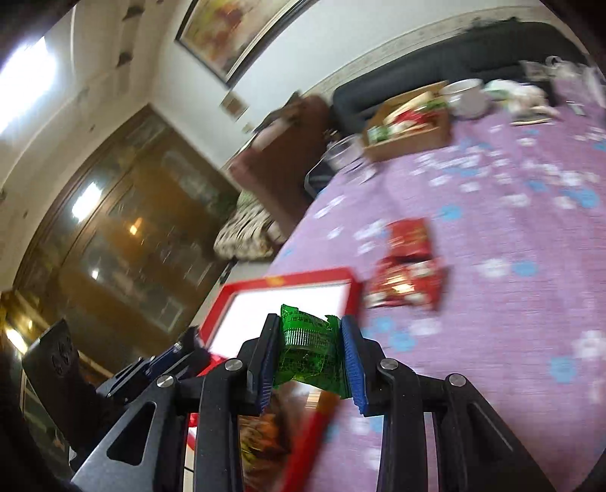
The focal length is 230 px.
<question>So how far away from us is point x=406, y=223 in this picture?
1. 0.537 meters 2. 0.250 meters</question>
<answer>2</answer>
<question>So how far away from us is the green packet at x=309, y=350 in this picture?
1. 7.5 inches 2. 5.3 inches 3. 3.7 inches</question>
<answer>3</answer>
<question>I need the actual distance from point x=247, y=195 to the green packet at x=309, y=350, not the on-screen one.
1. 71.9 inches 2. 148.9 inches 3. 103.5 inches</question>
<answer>3</answer>
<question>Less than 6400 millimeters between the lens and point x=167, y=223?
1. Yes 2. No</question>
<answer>1</answer>
